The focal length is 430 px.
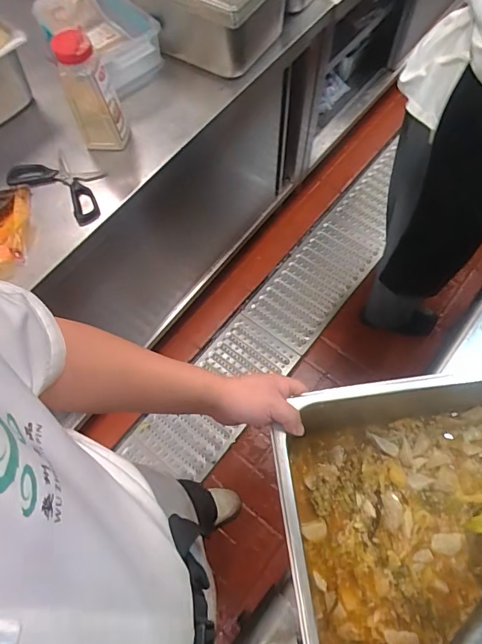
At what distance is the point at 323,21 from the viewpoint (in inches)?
42.17

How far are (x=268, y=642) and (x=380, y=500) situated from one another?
22.6 cm

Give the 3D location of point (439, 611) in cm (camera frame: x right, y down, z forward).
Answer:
(24.3, 35.5, 53.0)

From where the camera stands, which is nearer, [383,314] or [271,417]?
[271,417]

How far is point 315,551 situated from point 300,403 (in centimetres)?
20.7

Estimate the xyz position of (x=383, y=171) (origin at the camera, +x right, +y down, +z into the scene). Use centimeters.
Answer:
(63.6, -66.9, 192.4)

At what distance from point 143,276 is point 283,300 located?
577mm

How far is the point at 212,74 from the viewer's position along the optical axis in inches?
37.94

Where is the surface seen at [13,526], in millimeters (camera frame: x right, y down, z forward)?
(-115, 103, 218)

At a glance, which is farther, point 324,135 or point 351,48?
point 324,135

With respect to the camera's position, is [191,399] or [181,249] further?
[181,249]

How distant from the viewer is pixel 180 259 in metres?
1.535

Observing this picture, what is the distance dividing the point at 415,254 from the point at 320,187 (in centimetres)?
86.9

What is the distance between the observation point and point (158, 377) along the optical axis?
0.465 m

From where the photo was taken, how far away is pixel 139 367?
45.5cm

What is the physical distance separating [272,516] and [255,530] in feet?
0.217

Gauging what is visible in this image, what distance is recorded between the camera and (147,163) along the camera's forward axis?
87.0 cm

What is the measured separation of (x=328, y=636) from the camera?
1.731ft

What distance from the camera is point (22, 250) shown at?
763 mm

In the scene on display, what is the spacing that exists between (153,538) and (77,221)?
0.630 meters

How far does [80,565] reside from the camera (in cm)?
24.9

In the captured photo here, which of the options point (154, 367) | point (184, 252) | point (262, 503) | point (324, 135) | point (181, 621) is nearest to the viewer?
point (181, 621)

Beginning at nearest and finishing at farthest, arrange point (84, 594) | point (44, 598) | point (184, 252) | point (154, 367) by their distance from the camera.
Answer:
point (44, 598)
point (84, 594)
point (154, 367)
point (184, 252)
